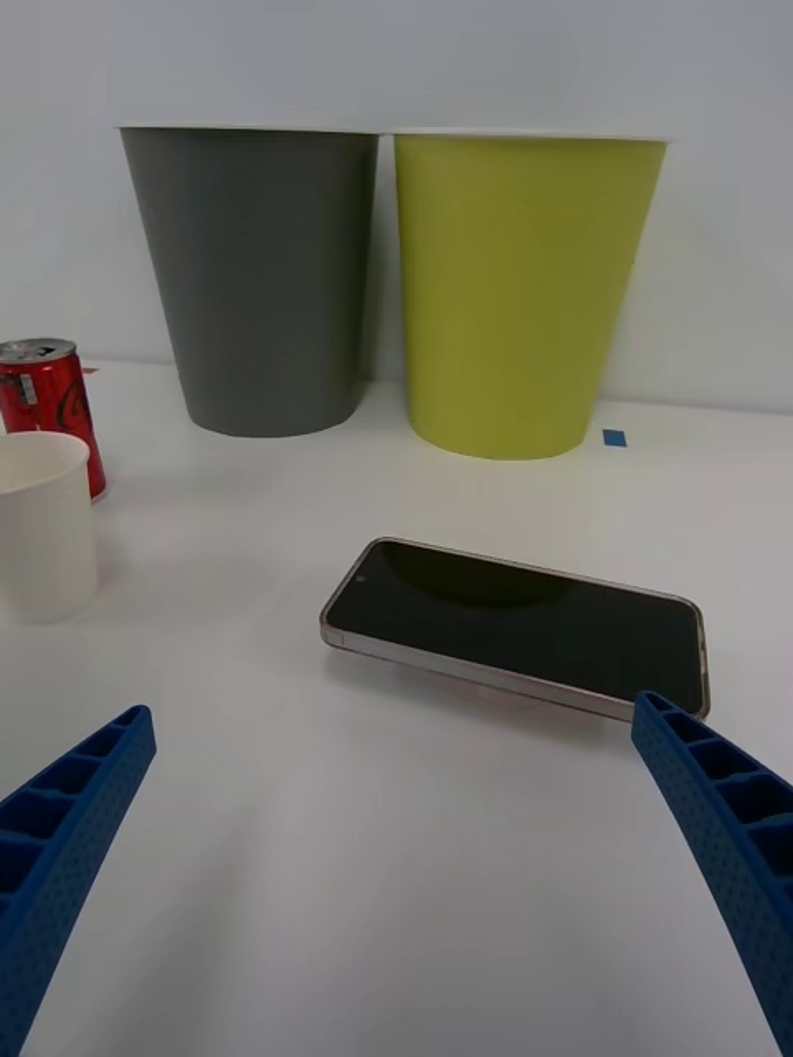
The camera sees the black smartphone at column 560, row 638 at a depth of 0.278 meters.
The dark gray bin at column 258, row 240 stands 0.221 meters high.
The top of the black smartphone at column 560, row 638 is 0.040 meters above the tabletop.
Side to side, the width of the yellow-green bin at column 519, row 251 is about 0.164 meters.
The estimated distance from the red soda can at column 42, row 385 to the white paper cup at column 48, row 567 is 0.134 meters.
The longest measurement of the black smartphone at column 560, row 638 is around 0.161 meters.
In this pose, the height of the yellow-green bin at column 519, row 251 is 0.222 meters.
